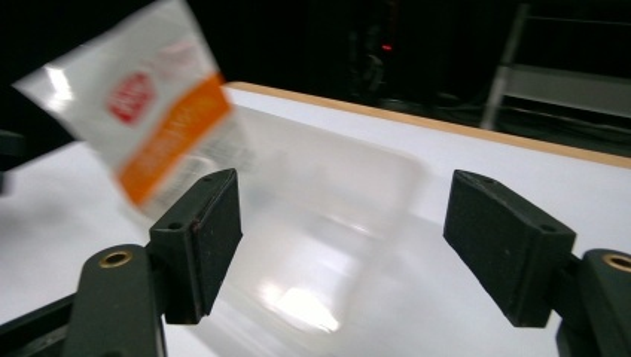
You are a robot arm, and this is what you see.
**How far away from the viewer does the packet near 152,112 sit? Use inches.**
Around 9.8 inches.

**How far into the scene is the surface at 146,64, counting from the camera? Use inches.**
Its depth is about 9.4 inches.

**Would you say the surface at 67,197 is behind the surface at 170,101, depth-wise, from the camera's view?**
Yes

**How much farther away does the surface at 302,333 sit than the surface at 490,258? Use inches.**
Roughly 5.9 inches.

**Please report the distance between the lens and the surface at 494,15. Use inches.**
It's roughly 62.6 inches from the lens.

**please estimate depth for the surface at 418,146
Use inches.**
Roughly 16.6 inches.

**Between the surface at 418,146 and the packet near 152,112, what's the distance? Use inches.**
About 12.3 inches, straight-line.

